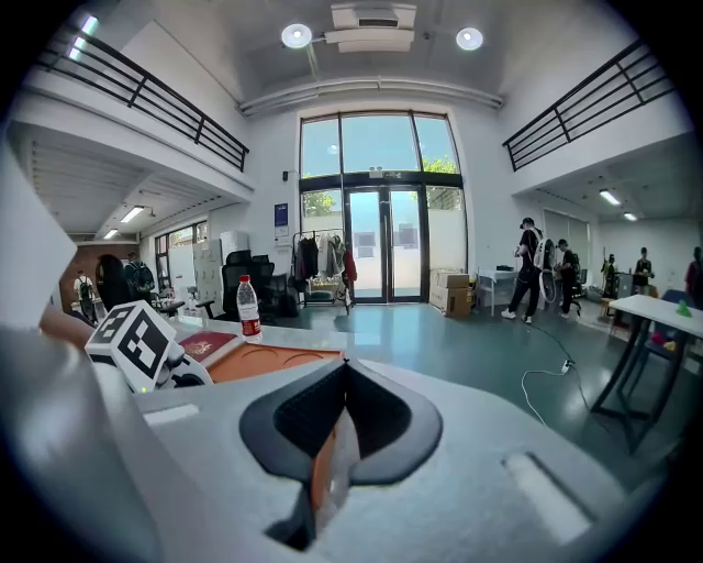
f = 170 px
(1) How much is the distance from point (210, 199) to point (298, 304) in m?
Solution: Around 3.3 m, point to point.
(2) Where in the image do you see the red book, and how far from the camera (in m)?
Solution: (202, 344), 0.4 m
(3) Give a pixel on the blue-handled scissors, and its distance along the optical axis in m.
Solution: This photo doesn't show any blue-handled scissors.
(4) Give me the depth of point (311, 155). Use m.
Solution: Estimated at 3.2 m.
